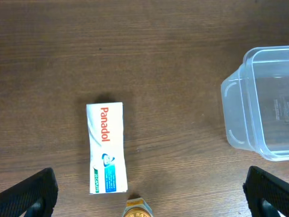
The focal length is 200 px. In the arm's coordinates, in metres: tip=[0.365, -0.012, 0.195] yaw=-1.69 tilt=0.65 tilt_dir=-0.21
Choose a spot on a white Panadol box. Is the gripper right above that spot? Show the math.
White Panadol box: at (106, 148)
Where the gripper would land: (142, 156)
Offset right in the image ≈ -0.049 m
Offset up in the image ≈ 0.012 m
Image right, in the arm's axes = (cos(yaw), sin(yaw)) = (cos(-1.69), sin(-1.69)) = (-0.119, -0.993)
Image up, in the arm's axes = (-sin(yaw), cos(yaw)) = (0.993, -0.119)
Move = offset right × image right + offset up × image up = -0.049 × (-0.119, -0.993) + 0.012 × (0.993, -0.119) = (0.018, 0.047) m
Goal = tip + move = (0.365, -0.012) + (0.018, 0.047) = (0.383, 0.035) m
Length of the move = √(0.018² + 0.047²) = 0.050 m
Lined up (within 0.02 m)? 0.050 ≥ 0.02, so no
